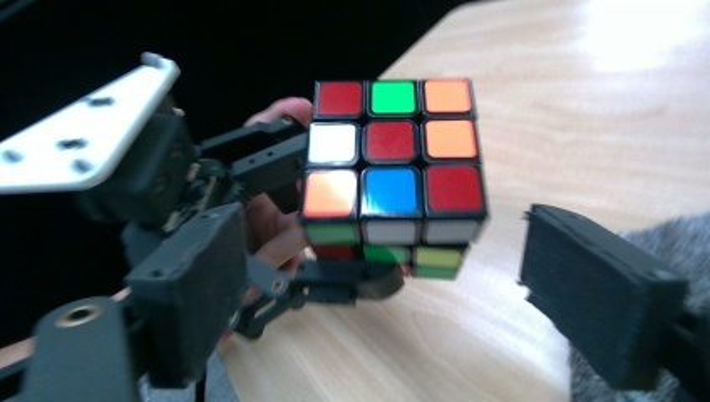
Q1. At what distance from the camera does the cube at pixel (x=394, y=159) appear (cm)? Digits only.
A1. 11.4

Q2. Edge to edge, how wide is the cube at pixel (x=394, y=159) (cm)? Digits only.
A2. 5.5

